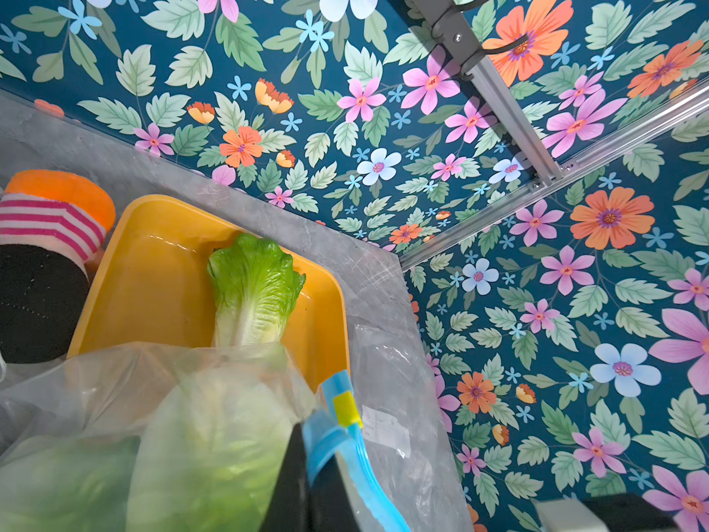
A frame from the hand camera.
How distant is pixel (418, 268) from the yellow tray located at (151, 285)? Just about 72 cm.
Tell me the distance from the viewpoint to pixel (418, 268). That's 92 cm.
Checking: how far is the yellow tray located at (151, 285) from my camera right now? It's roughly 36 cm from the lens.
